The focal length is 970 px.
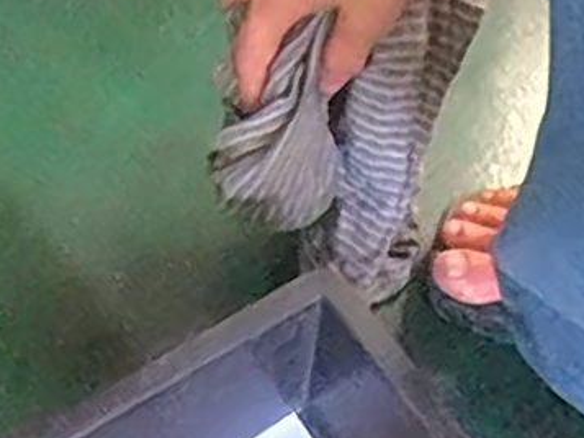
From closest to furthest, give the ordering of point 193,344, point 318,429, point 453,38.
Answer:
point 193,344
point 453,38
point 318,429

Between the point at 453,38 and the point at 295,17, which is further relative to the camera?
the point at 453,38

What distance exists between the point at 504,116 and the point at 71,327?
1.148 feet

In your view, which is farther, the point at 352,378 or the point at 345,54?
the point at 352,378

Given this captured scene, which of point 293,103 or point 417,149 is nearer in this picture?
point 293,103

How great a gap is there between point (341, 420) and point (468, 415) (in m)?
0.070

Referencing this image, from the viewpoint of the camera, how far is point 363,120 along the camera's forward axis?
1.526 ft

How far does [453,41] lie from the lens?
1.483 feet

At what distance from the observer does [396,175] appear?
0.488m

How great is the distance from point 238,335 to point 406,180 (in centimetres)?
13.9

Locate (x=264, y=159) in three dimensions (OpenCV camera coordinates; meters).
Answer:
(-0.013, -0.027, 0.446)

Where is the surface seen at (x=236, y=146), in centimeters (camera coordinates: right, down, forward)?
(-2.7, -3.5, 46.3)

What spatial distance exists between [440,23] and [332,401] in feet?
0.654

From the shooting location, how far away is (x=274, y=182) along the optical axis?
0.457 m

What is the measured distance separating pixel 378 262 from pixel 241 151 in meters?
0.104

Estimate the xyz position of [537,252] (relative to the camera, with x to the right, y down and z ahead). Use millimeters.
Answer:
(89, 12, 349)

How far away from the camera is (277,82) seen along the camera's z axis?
43.5cm

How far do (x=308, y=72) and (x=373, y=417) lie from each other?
0.190 meters

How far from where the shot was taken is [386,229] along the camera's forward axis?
508 millimetres

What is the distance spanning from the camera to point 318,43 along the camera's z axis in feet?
1.392

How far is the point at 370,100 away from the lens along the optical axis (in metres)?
0.460

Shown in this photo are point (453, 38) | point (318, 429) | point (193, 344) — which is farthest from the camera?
point (318, 429)

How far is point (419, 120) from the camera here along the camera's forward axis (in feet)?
1.562
